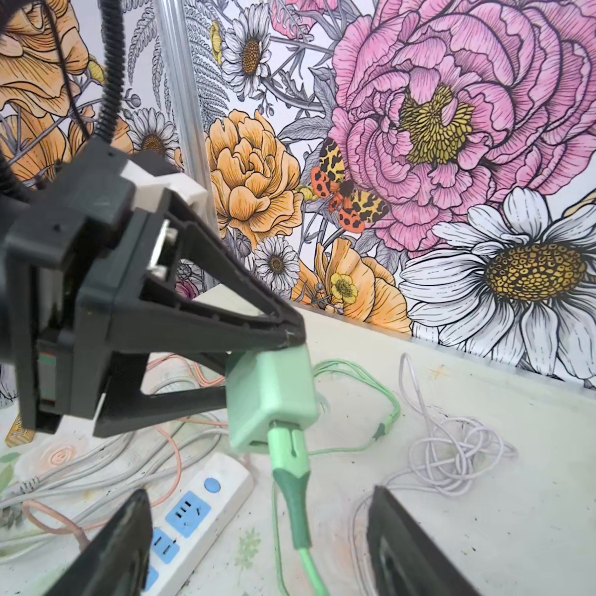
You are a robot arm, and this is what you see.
Down or up: in the picture, where is the plug compared with the white power strip? Answer in JSON.
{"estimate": "up"}

To reach where the plug sits, must the white power strip move closer to the camera or farther from the camera? Answer in JSON.
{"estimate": "closer"}

As seen in the picture, which way should the gripper move horizontally to make room between itself and the white power strip? Answer in JSON.
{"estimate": "right"}

